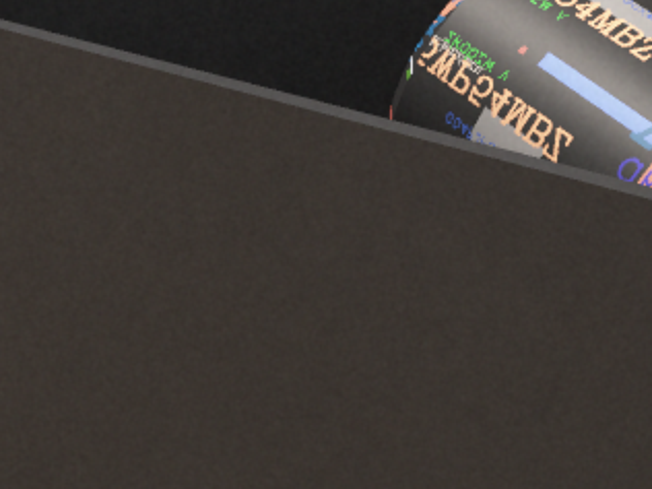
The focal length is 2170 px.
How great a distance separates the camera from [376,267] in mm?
412

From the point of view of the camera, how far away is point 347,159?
0.41 m

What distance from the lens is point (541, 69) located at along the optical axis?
0.50 metres

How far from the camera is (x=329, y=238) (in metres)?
0.42

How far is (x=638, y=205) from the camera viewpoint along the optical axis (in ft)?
1.18

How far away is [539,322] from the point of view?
0.38 m

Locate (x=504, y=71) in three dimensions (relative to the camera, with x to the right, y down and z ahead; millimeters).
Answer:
(41, -40, 499)

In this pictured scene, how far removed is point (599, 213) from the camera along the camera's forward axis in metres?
0.37

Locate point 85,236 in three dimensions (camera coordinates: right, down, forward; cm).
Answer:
(-5.3, -0.2, 48.2)

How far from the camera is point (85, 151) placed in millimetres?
474

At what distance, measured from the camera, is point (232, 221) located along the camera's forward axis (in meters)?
0.44
